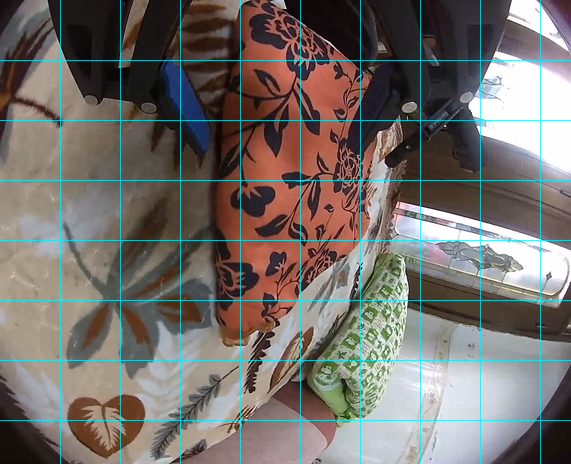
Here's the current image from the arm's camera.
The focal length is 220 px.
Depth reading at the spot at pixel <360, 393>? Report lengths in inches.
Approx. 15.7 inches.
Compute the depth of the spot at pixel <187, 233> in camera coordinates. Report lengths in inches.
Approx. 6.2 inches.
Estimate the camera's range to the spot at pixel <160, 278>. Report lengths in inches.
Approx. 5.7 inches.
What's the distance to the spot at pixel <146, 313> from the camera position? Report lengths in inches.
Approx. 5.4 inches.
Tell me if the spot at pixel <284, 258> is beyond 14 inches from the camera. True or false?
False.
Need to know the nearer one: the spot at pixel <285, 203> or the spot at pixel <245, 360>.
The spot at pixel <285, 203>.
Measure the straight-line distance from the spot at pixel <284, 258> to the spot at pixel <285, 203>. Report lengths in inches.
Approx. 2.0 inches.
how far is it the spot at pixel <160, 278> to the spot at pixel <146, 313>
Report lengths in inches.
Approx. 1.4 inches.
